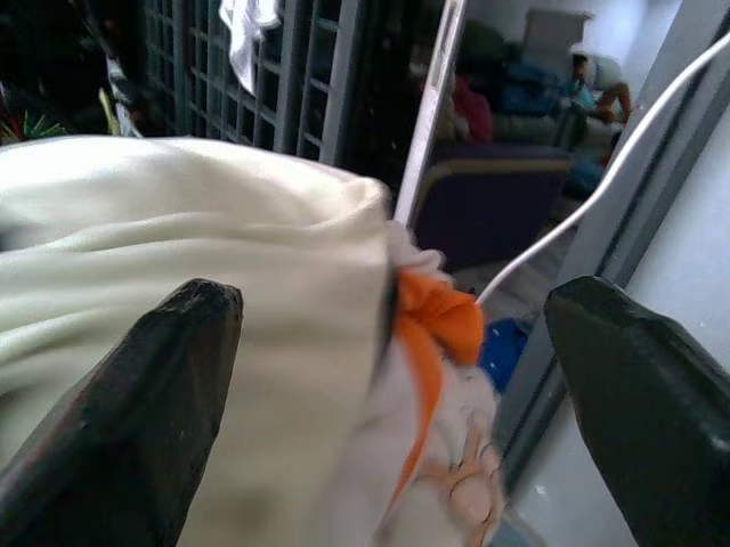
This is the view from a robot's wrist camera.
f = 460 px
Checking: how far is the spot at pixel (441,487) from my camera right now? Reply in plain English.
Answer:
Looking through the camera, the spot at pixel (441,487) is about 0.236 m away.
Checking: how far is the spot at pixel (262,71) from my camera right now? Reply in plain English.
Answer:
Looking through the camera, the spot at pixel (262,71) is about 1.225 m away.
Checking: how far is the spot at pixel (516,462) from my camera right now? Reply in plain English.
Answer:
Looking through the camera, the spot at pixel (516,462) is about 0.859 m away.
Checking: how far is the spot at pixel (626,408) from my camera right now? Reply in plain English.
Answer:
Looking through the camera, the spot at pixel (626,408) is about 0.076 m away.
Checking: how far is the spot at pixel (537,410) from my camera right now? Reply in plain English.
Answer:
Looking through the camera, the spot at pixel (537,410) is about 0.799 m away.
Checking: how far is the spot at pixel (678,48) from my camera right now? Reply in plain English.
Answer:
Looking through the camera, the spot at pixel (678,48) is about 0.526 m away.
